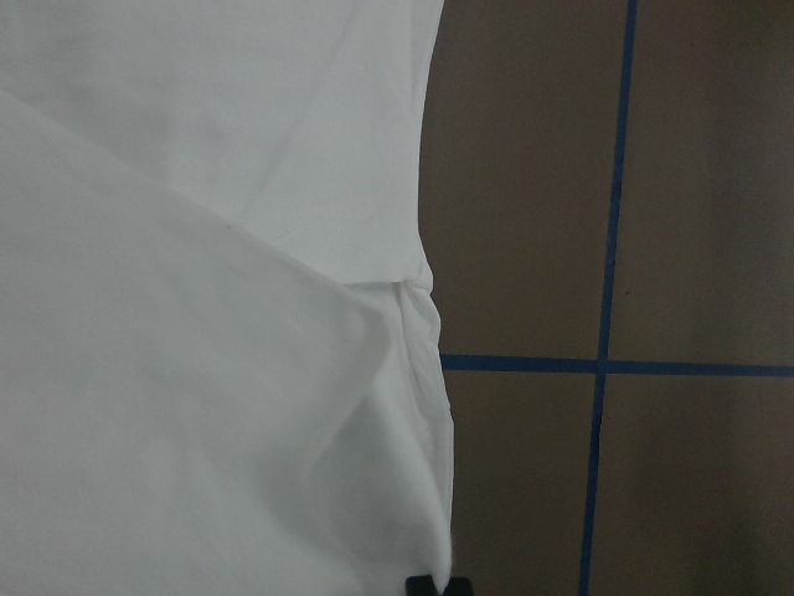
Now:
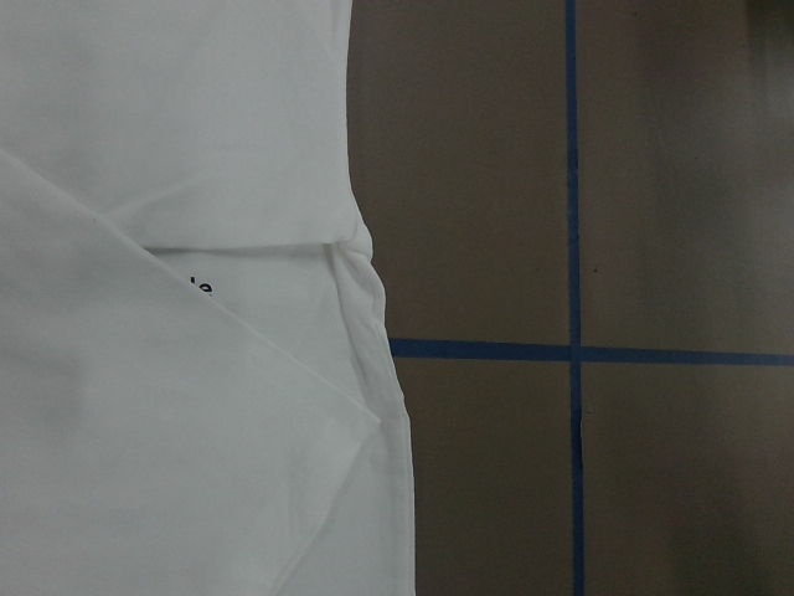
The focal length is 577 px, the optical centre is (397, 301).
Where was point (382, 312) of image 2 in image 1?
[437, 336]
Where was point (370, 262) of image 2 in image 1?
[429, 295]
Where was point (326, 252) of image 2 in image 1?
[395, 286]
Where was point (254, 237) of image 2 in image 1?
[339, 276]
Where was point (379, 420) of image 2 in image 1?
[428, 423]
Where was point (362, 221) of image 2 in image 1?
[426, 261]
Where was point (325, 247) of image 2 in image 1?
[395, 284]
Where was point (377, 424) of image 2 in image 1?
[427, 426]
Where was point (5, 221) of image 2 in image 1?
[157, 271]
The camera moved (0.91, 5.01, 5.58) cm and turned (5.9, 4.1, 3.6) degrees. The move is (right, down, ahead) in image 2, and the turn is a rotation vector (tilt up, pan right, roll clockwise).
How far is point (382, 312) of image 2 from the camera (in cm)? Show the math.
In image 1: (437, 336)
Lens distortion: small
With the camera's turn undone = (437, 336) rotated by (-5.9, -4.1, -3.6) degrees = (400, 395)
Disparity in y = 395 - 312 = 83 px
Pixels from centre = 395 - 301 = 94 px
Depth = (focal length * move down - pixels from centre * move ahead) / disparity = (577 * 5.01 - 94 * 5.58) / 83 = (2890.77 - 524.52) / 83 = 2366.25 / 83 = 28.5 cm
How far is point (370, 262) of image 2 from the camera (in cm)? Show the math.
In image 1: (429, 295)
Lens distortion: small
With the camera's turn undone = (429, 295) rotated by (-5.9, -4.1, -3.6) degrees = (389, 354)
Disparity in y = 354 - 262 = 92 px
Pixels from centre = 354 - 301 = 53 px
Depth = (focal length * move down - pixels from centre * move ahead) / disparity = (577 * 5.01 - 53 * 5.58) / 92 = (2890.77 - 295.74) / 92 = 2595.03 / 92 = 28.2 cm
